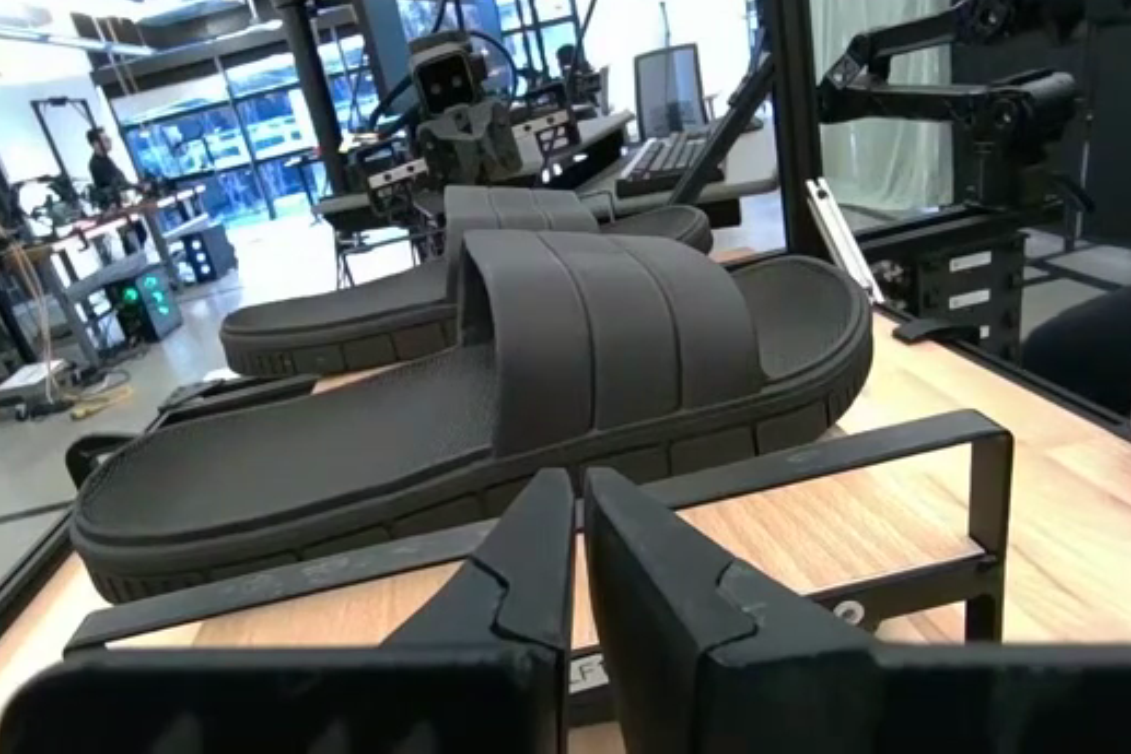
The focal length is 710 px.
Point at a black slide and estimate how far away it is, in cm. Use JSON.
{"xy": [648, 363], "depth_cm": 20.1}
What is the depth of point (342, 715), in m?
0.035
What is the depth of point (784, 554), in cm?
18.3
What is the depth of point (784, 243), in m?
0.802
